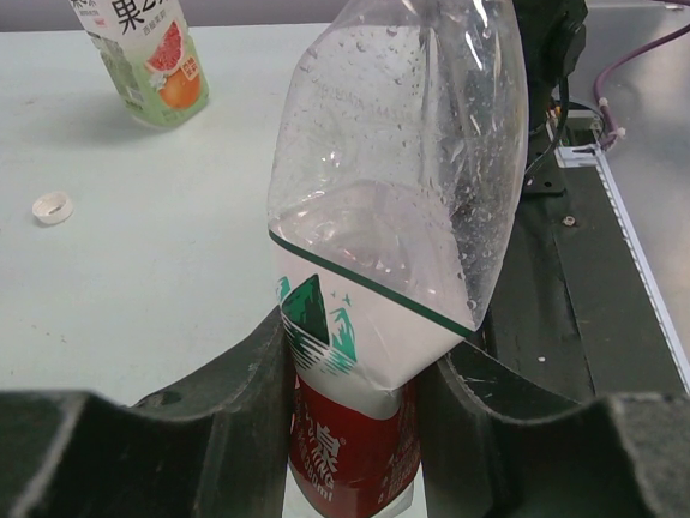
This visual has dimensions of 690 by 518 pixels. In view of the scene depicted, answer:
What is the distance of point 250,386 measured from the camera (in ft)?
0.273

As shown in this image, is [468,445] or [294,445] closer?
[468,445]

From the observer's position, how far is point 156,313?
36.7 cm

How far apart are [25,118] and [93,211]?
0.200 metres

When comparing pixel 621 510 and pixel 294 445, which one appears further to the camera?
pixel 294 445

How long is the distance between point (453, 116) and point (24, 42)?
765 millimetres

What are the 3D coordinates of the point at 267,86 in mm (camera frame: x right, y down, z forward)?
(-90, -200, 544)

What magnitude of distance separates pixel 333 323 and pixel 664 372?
0.974 feet

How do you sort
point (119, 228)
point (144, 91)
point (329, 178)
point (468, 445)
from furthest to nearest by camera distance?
point (144, 91) → point (119, 228) → point (329, 178) → point (468, 445)

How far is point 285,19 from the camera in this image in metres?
0.686

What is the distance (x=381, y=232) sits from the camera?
10.3 cm

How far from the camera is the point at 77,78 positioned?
1.912 ft

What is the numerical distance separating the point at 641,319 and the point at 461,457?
31.7cm

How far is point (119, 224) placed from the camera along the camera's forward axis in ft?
1.402

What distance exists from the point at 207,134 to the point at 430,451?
1.502ft

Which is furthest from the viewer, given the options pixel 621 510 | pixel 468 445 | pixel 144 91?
pixel 144 91

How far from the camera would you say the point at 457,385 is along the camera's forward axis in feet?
0.268

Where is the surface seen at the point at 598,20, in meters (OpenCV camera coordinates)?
(0.326, -0.307, 0.583)

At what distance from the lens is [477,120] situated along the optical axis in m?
0.097

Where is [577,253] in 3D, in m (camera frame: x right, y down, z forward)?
(0.186, -0.004, 0.365)

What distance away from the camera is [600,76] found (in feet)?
1.631

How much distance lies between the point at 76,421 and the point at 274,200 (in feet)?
0.276

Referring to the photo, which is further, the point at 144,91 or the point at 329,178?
the point at 144,91
